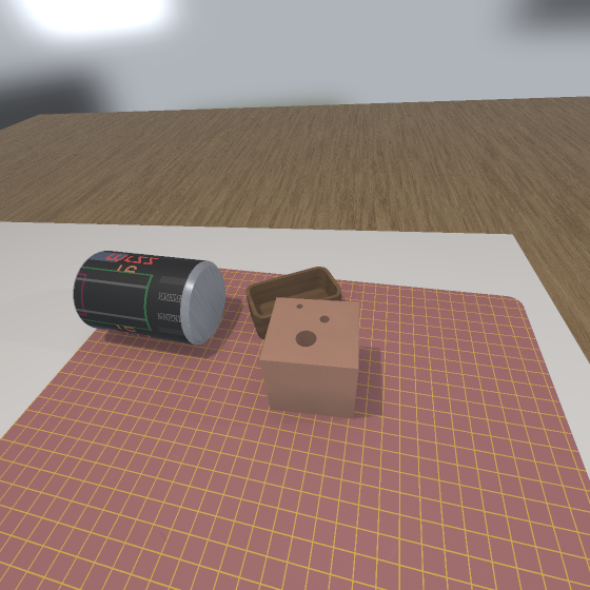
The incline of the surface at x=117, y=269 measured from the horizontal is 12 deg.
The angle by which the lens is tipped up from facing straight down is 47 deg.
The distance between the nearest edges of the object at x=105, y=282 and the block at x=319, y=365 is 6.7 centimeters.
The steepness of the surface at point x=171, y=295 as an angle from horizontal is 39 deg.
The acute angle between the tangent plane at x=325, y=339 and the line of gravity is 90 deg.
